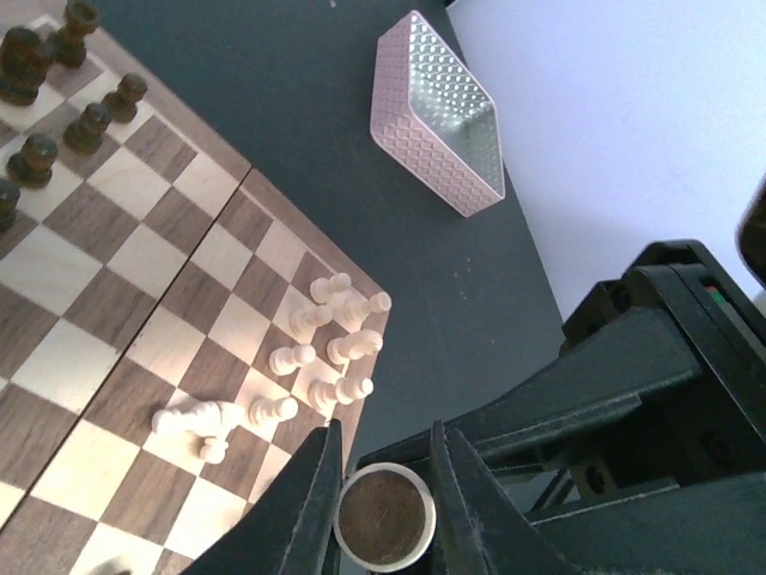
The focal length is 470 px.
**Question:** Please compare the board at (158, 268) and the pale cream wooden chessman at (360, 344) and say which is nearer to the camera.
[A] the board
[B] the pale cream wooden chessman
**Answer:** [A] the board

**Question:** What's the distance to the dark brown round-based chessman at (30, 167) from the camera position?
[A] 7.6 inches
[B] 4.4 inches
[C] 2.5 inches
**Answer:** [A] 7.6 inches

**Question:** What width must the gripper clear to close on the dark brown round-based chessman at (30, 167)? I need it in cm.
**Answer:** 1.5 centimeters

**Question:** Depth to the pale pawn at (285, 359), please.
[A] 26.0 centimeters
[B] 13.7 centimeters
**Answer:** [A] 26.0 centimeters

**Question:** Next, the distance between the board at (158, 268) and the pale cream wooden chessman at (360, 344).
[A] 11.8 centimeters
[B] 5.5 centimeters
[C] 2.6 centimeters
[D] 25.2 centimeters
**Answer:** [A] 11.8 centimeters

